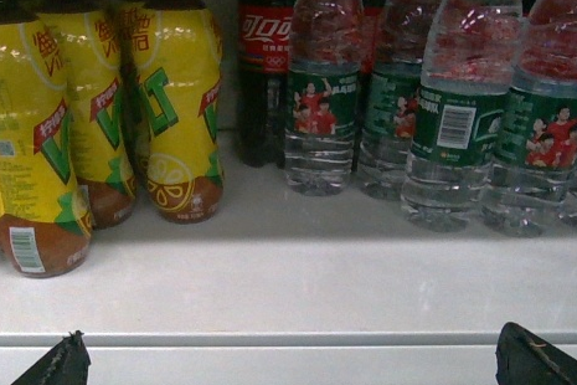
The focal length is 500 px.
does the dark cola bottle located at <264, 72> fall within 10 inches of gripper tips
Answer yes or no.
no
